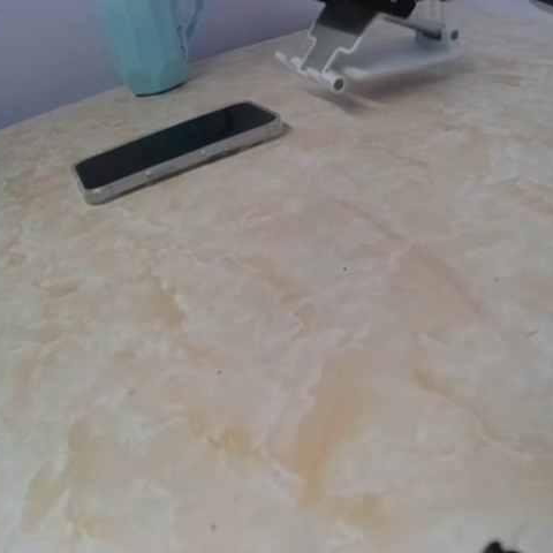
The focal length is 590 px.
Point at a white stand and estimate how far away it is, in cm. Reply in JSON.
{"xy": [333, 62], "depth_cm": 44.4}
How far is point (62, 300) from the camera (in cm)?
29.0
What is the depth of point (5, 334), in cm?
27.2
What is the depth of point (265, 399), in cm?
21.5
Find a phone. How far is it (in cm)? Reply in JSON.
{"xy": [128, 167], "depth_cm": 38.9}
